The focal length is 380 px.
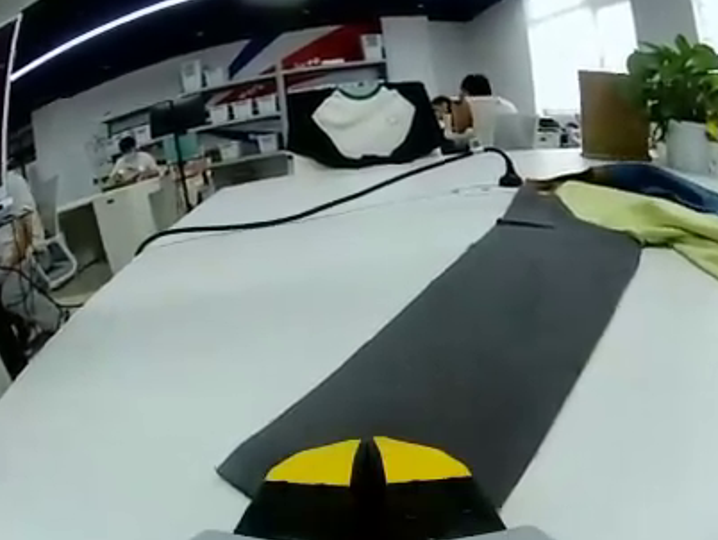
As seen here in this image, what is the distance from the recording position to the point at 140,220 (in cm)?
287.9

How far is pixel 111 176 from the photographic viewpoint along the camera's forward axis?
3522 mm

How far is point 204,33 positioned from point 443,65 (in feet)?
11.317

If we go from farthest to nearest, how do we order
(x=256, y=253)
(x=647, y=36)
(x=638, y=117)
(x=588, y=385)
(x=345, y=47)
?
1. (x=345, y=47)
2. (x=647, y=36)
3. (x=638, y=117)
4. (x=256, y=253)
5. (x=588, y=385)

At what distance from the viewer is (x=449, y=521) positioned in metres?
0.065

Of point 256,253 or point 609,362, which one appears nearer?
point 609,362

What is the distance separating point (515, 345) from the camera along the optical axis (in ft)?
0.537

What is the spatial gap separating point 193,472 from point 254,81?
5408 millimetres

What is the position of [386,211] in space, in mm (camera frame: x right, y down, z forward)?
(34, -71, 454)

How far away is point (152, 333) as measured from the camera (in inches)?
8.86

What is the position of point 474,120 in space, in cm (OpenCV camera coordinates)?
(85.1, -111.6, 255.7)

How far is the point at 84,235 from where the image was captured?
3.019 metres

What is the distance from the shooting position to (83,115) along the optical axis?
436.8 cm

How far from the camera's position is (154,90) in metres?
4.492

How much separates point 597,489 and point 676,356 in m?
0.093

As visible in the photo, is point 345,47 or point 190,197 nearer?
point 190,197

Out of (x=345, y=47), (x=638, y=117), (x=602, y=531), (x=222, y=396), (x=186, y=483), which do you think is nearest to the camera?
(x=602, y=531)

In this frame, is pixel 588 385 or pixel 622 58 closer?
pixel 588 385

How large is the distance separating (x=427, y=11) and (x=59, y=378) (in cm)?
578.8

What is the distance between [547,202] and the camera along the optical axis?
368mm

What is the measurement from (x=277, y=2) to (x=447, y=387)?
16.805ft

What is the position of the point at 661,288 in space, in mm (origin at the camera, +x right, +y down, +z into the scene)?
(198, 12, 188)

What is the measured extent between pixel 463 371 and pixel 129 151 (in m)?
4.578
